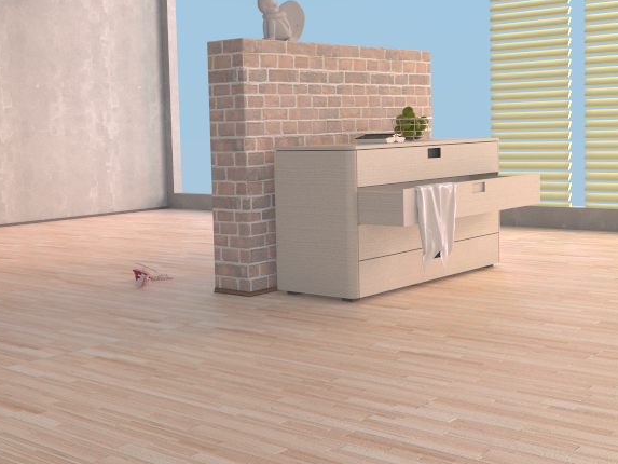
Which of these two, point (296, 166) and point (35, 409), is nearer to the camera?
point (35, 409)

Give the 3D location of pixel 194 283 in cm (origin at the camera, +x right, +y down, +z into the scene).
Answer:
(-52, 23, 432)

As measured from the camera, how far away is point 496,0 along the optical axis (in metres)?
6.29

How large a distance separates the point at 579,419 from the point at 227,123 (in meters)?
2.11

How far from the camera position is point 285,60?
4047 mm

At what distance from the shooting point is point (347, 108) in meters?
4.40

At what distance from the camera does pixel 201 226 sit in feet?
22.5

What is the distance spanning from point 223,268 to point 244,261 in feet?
0.41

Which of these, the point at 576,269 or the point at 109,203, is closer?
the point at 576,269

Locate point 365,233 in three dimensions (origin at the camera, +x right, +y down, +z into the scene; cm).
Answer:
(22, 1, 377)

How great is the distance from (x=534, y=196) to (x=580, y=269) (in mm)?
411

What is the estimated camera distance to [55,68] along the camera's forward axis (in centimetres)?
745

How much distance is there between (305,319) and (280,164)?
0.75 m

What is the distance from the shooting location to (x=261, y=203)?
157 inches

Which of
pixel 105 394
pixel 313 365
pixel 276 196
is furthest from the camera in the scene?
pixel 276 196

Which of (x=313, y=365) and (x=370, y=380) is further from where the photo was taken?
(x=313, y=365)

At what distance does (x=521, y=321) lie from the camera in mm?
3375

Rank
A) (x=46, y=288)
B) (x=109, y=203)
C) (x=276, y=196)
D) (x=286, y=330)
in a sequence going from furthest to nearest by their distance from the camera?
(x=109, y=203), (x=46, y=288), (x=276, y=196), (x=286, y=330)

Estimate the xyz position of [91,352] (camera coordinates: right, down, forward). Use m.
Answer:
(-0.69, 0.38, 3.00)

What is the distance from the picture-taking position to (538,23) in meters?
6.15

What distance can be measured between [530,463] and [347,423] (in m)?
0.45

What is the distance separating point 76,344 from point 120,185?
16.5 ft

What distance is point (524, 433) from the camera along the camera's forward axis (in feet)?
7.13
